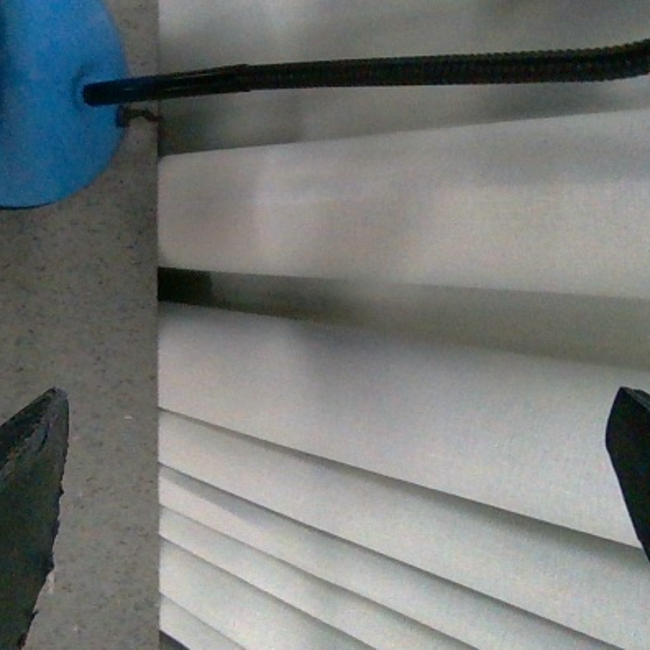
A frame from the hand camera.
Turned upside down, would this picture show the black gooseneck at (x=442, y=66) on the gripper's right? no
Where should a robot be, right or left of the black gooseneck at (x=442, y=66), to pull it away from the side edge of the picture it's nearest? left
